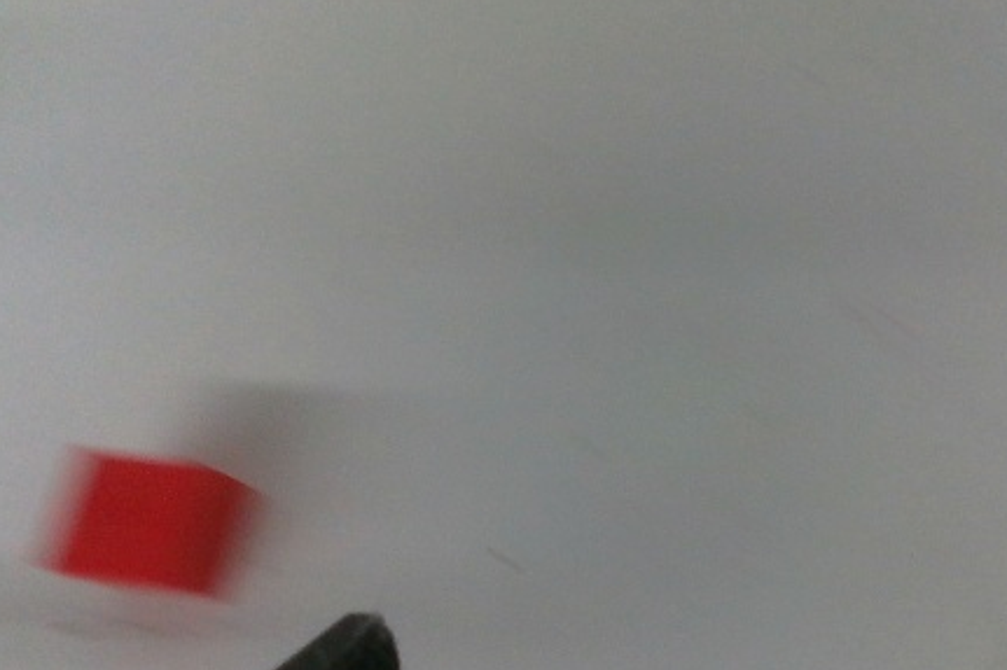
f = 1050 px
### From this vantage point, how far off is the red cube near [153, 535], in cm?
41.1 cm.

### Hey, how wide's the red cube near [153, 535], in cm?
6.8 cm.

